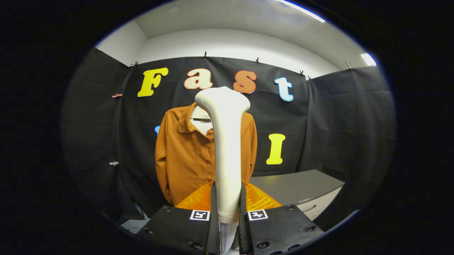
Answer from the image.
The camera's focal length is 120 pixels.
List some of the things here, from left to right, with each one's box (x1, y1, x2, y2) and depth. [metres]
black curtain: [120, 57, 309, 215], 0.761 m
yellow letter: [137, 68, 168, 97], 0.770 m
brown button-up shirt: [155, 103, 257, 205], 0.439 m
yellow letter: [184, 68, 213, 90], 0.857 m
clothes hanger: [190, 106, 211, 122], 0.473 m
gray cabinet: [250, 169, 344, 220], 0.371 m
yellow letter: [266, 134, 286, 165], 0.975 m

